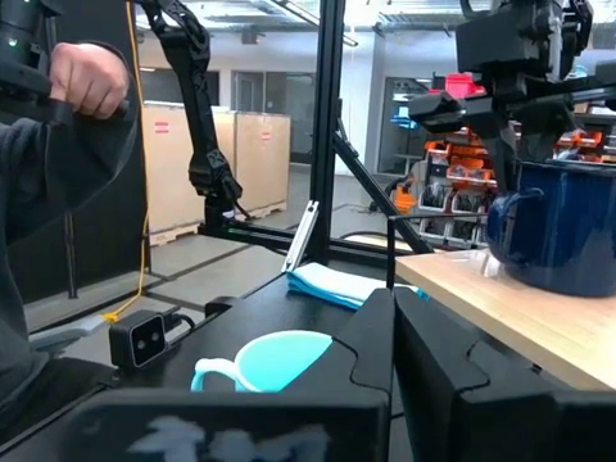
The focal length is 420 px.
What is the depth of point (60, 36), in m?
2.05
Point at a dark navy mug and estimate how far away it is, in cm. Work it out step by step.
Position in the image: (574, 225)
Edge pixels: (553, 290), (578, 162)
Apparent span = sqrt((578 - 553)^2 + (290 - 162)^2) = 130 px
Actual span ≈ 9.2 cm
Distance = focal length * actual span / apparent span = 420 * 9.2 / 130 = 29.7 cm
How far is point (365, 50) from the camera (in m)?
4.56
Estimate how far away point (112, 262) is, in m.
2.51
